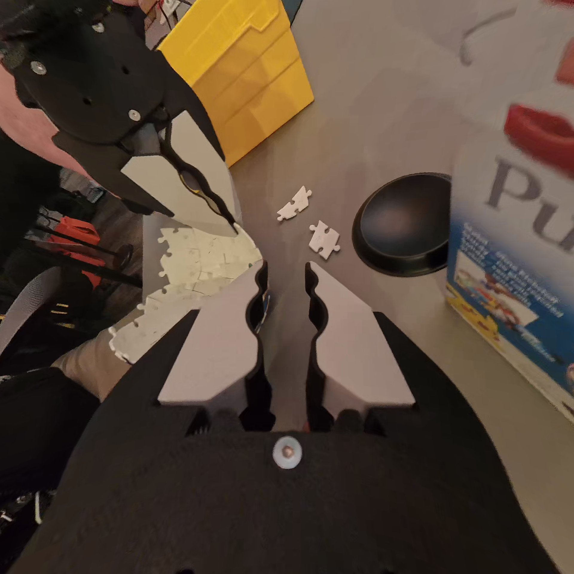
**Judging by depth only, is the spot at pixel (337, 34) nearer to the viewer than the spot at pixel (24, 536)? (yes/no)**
No.

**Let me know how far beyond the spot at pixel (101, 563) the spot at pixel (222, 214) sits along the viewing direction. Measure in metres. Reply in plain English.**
Subtracting the depth of the spot at pixel (101, 563) from that of the spot at pixel (222, 214) gives 0.175 metres.

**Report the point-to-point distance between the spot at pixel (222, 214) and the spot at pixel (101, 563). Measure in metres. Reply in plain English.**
The 3D distance between the spot at pixel (222, 214) and the spot at pixel (101, 563) comes to 0.207 metres.

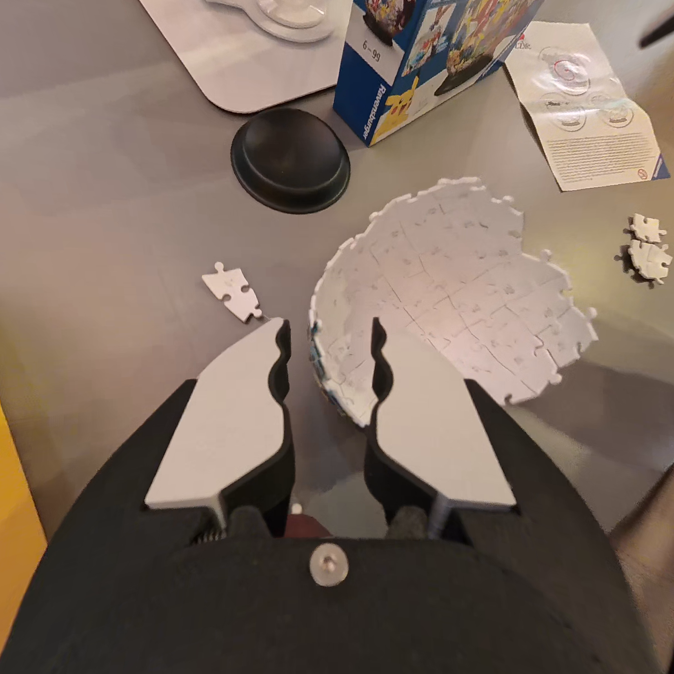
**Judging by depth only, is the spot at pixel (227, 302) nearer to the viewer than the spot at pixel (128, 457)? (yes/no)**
No.

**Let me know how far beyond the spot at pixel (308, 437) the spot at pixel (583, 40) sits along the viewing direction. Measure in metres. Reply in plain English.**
Subtracting the depth of the spot at pixel (308, 437) from that of the spot at pixel (583, 40) gives 0.176 metres.

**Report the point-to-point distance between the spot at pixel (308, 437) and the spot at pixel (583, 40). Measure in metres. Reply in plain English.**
The 3D distance between the spot at pixel (308, 437) and the spot at pixel (583, 40) comes to 0.527 metres.

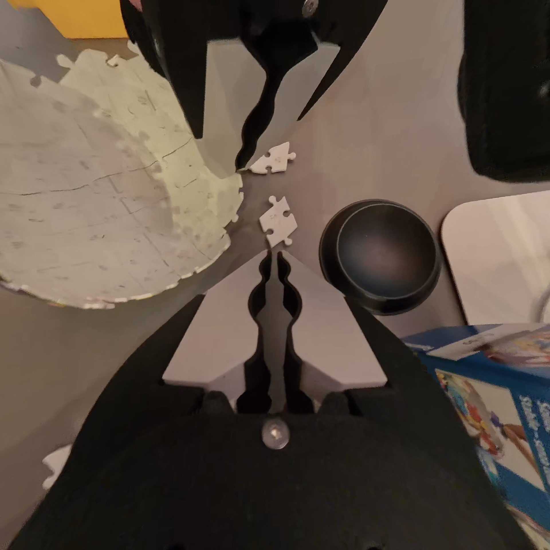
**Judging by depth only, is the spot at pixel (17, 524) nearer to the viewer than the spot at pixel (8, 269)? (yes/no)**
No.

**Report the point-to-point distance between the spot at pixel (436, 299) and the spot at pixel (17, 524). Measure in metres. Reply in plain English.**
The 3D distance between the spot at pixel (436, 299) and the spot at pixel (17, 524) comes to 0.312 metres.

